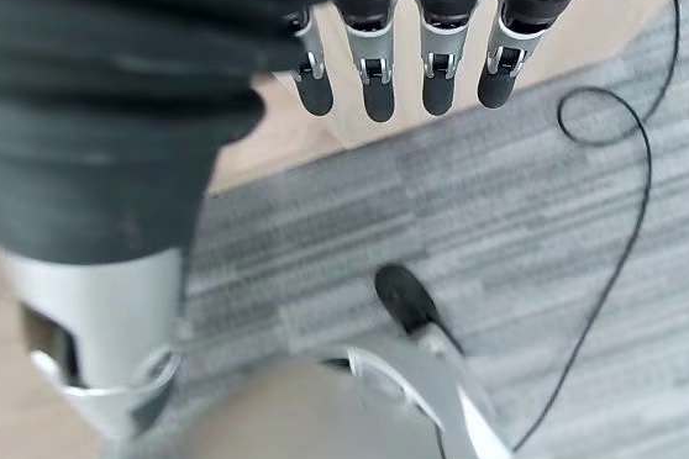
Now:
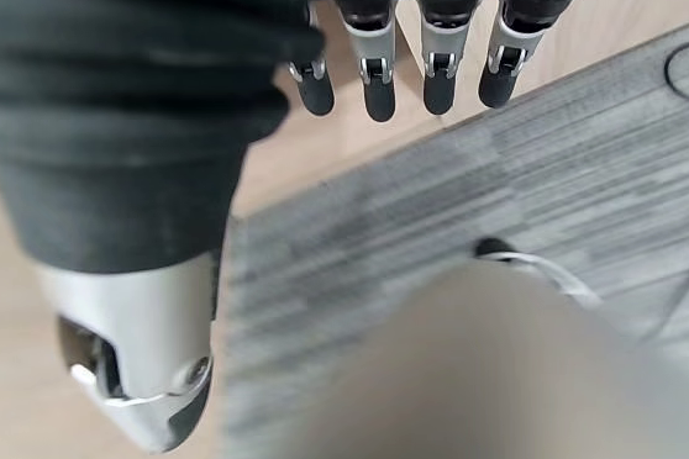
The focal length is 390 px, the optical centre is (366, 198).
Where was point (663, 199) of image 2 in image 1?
[549, 233]
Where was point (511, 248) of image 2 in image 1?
[412, 275]
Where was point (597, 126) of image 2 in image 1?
[494, 159]
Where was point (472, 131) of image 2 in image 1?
[376, 153]
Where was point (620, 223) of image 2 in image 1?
[510, 255]
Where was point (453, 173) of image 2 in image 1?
[357, 195]
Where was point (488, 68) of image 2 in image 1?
on the gripper
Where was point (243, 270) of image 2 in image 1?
hidden
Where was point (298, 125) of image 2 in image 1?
hidden
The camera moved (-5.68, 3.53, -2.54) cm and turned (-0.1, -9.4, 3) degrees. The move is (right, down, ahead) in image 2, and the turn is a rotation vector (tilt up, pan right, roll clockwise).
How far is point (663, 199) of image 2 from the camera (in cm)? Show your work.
Same point in image 1: (549, 233)
Lens distortion: small
Without the rotation = (549, 233) rotated by (0.1, 9.4, -3) degrees = (636, 223)
Parallax in x = 636 - 663 = -27 px
Pixels from centre = 636 - 366 = 270 px
Depth = (focal length * move right - pixels from centre * move ahead) / parallax = (390 * (-5.68) - 270 * (-2.54)) / (-27) = (-2215.2 - (-685.8)) / (-27) = -1529.4 / (-27) = 56.6 cm
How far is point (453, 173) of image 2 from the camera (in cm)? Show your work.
Same point in image 1: (357, 195)
Lens distortion: small
Without the rotation = (357, 195) rotated by (0.1, 9.4, -3) degrees = (421, 193)
Parallax in x = 421 - 453 = -32 px
Pixels from centre = 421 - 366 = 55 px
Depth = (focal length * move right - pixels from centre * move ahead) / parallax = (390 * (-5.68) - 55 * (-2.54)) / (-32) = (-2215.2 - (-139.7)) / (-32) = -2075.5 / (-32) = 64.9 cm
